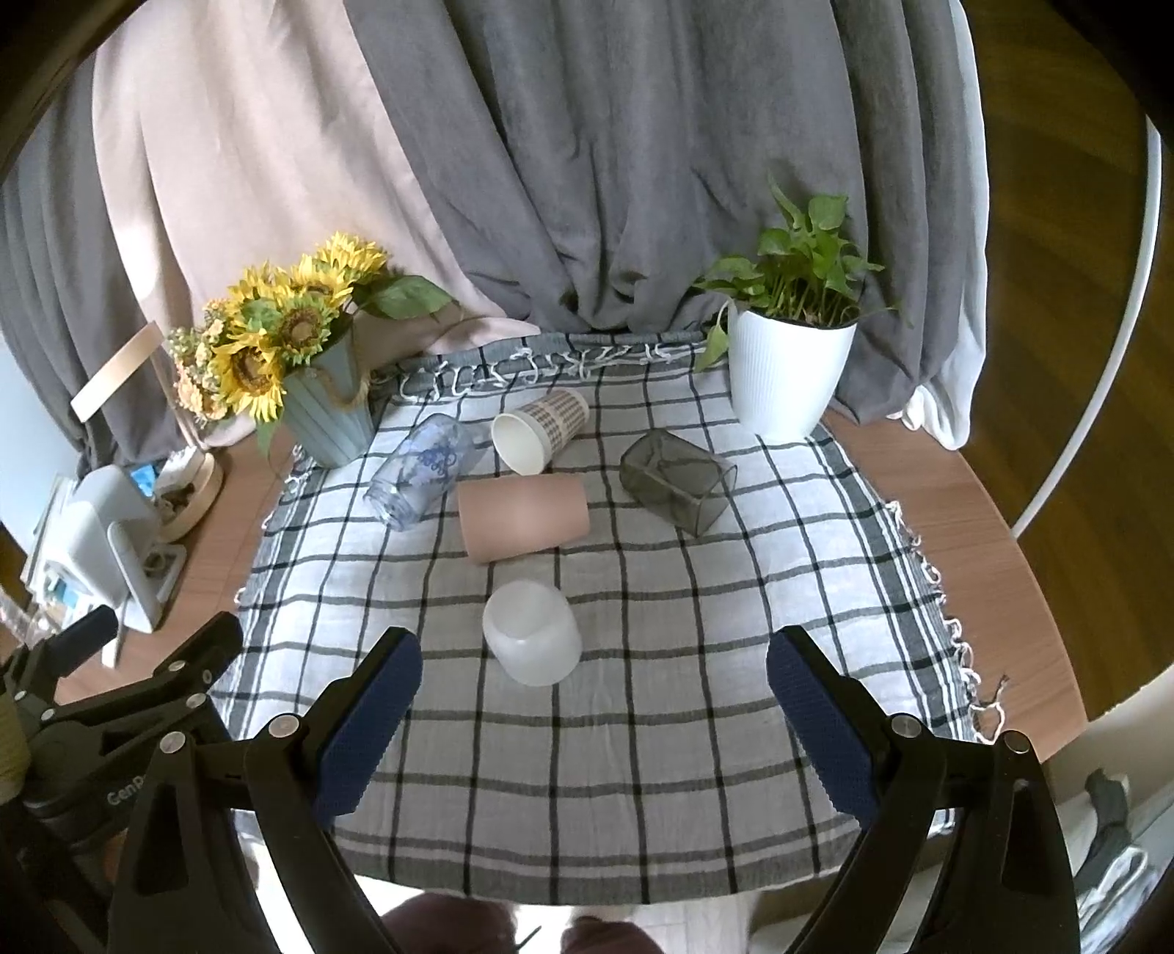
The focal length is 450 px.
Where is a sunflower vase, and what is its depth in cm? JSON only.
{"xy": [327, 421], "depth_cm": 46.9}
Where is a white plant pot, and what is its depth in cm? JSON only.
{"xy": [787, 373], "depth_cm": 40.9}
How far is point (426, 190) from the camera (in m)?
0.471
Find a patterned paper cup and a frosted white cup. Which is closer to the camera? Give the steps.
Patterned paper cup: pixel (538, 428), depth: about 43.8 cm
Frosted white cup: pixel (531, 630), depth: about 29.0 cm
Comparison: 29.0 < 43.8
Closer: frosted white cup
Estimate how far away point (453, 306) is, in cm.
57.7
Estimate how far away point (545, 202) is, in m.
0.442
